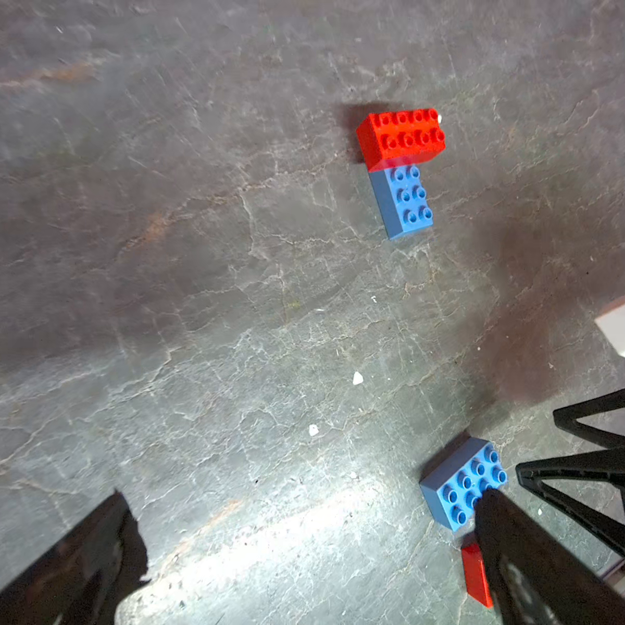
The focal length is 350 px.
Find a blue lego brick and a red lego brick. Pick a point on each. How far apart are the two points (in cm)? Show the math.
Blue lego brick: at (469, 472), depth ≈ 26.5 cm
Red lego brick: at (399, 137), depth ≈ 25.5 cm
Difference across the image ≈ 23.8 cm
Depth difference = 26.5 - 25.5 = 1.0 cm
Distance = √(difference across the image² + depth difference²) = √(23.8² + 1.0²) = 23.8 cm
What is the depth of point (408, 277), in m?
0.291
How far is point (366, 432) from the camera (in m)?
0.258
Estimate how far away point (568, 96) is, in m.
0.414
